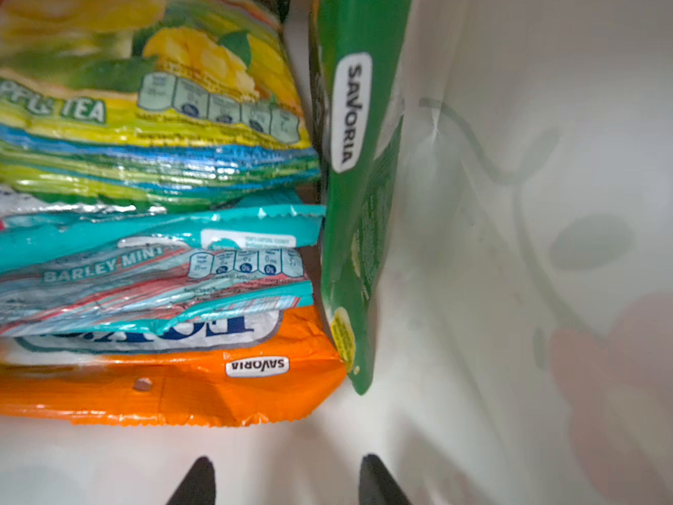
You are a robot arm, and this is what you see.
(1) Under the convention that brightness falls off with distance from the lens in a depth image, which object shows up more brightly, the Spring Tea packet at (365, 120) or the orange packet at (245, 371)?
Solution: the Spring Tea packet
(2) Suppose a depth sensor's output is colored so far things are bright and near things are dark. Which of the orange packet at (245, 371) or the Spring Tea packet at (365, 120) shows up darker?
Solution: the Spring Tea packet
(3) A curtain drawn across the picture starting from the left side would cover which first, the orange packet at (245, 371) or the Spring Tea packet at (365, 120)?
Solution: the orange packet
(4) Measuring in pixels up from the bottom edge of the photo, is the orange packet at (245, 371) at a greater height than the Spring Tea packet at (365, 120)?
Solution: no
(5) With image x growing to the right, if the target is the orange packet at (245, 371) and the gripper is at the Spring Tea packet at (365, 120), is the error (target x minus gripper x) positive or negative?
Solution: negative
